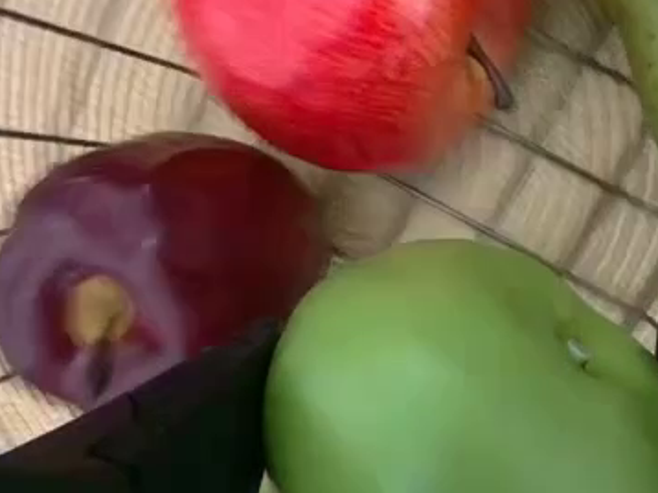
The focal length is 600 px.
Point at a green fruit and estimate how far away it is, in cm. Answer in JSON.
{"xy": [482, 436], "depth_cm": 7.2}
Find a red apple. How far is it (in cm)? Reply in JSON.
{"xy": [351, 2], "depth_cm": 10.9}
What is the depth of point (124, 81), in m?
0.197
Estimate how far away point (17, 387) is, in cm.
21.9
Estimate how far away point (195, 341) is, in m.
0.121
